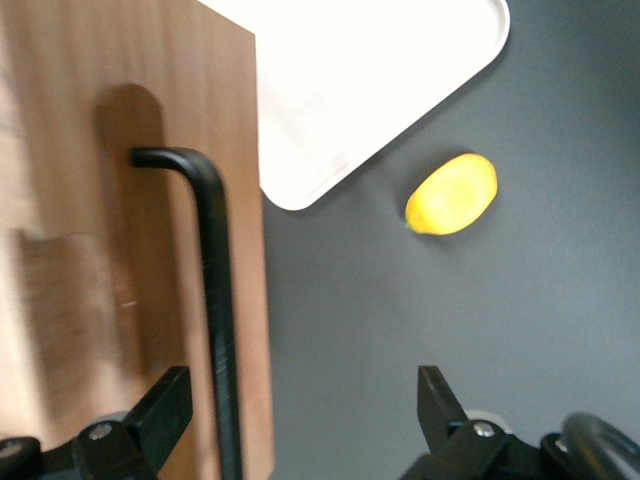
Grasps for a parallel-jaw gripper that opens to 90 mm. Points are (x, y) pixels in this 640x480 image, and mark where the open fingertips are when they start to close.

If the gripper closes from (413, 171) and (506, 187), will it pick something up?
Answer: Yes

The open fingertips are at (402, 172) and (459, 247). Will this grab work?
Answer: Yes

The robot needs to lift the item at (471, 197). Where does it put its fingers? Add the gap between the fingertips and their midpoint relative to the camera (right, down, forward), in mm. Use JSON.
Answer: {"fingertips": [[423, 164], [472, 229]], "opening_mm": 74, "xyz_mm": [111, -39, 348]}

